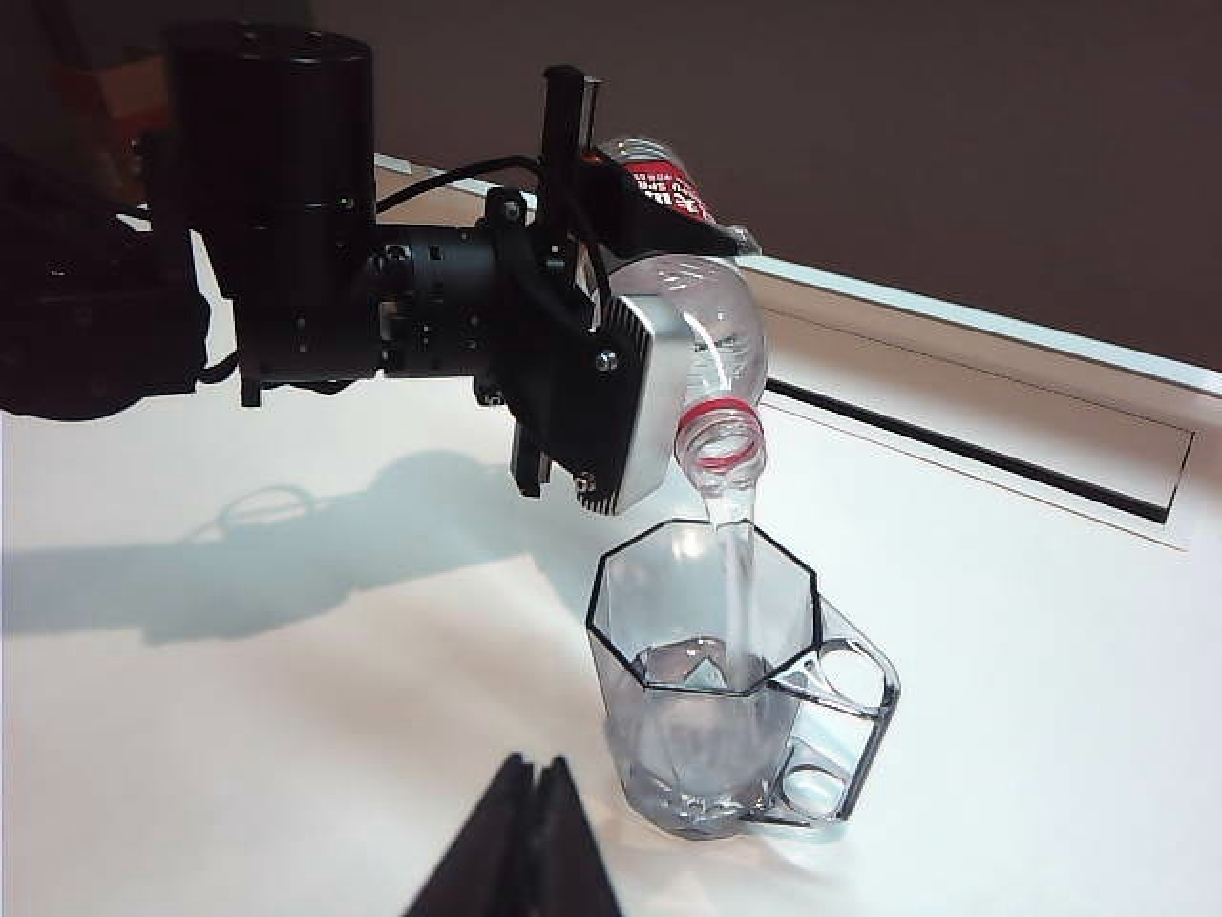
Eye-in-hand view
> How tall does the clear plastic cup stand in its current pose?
0.103 m
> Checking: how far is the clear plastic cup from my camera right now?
0.291 m
